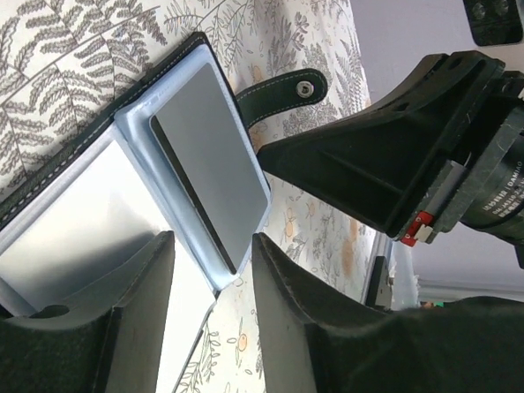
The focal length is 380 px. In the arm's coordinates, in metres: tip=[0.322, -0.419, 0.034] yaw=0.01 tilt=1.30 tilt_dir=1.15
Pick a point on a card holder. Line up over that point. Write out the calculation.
Card holder: pixel (295, 89)
Where the gripper would land: (167, 239)
Offset right in the image ≈ 0.056 m
Offset up in the image ≈ 0.081 m
Image right, in the arm's axes = (cos(yaw), sin(yaw)) = (cos(0.01), sin(0.01)) = (1.000, 0.010)
Image up, in the arm's axes = (-sin(yaw), cos(yaw)) = (-0.010, 1.000)
Move = offset right × image right + offset up × image up = 0.056 × (1.000, 0.010) + 0.081 × (-0.010, 1.000) = (0.055, 0.082) m
Goal = tip + move = (0.322, -0.419) + (0.055, 0.082) = (0.377, -0.337) m
Length of the move = √(0.055² + 0.082²) = 0.099 m
Lined up to begin with (within 0.02 m)? 0.099 ≥ 0.02, so no
